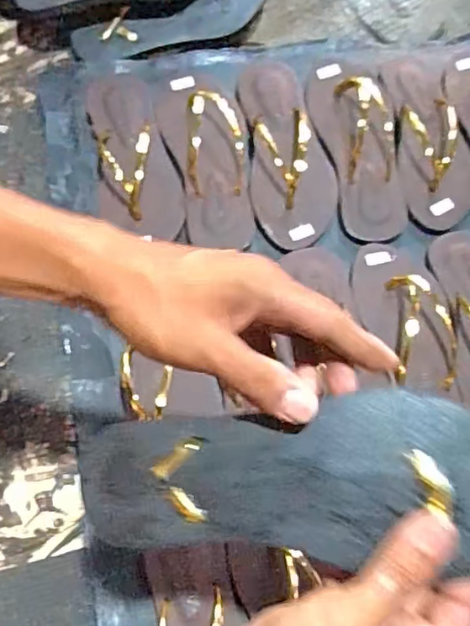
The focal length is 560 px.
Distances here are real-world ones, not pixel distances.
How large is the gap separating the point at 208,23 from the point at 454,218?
366mm

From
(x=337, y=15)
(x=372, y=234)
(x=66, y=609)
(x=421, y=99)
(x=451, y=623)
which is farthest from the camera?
(x=337, y=15)

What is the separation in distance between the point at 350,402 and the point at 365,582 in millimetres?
87

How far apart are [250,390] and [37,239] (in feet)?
0.40

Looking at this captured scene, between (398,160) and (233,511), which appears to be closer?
(233,511)

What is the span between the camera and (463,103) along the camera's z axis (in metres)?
0.68

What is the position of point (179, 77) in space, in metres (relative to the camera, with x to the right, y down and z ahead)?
(-0.062, -0.260, 0.690)

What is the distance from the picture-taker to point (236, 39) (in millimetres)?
724

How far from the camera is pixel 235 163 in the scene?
2.140 ft

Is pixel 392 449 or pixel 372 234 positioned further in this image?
pixel 372 234

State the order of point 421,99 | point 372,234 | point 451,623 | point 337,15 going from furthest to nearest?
point 337,15 > point 421,99 > point 372,234 > point 451,623

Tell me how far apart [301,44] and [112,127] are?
0.25m

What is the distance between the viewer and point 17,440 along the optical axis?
1.748 ft

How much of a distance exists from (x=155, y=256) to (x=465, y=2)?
2.262 ft

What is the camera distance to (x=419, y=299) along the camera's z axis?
58.1 centimetres

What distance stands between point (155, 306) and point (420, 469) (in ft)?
0.49

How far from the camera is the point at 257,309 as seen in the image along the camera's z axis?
0.28 m

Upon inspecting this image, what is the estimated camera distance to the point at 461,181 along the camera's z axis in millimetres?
643

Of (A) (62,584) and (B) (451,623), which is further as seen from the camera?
(A) (62,584)

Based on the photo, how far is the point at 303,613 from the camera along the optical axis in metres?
0.23

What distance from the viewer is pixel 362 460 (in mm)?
272

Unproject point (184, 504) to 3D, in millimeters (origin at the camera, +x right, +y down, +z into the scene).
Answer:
(-27, 103, 287)

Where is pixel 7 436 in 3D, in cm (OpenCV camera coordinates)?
(-22.0, 12.2, 53.4)
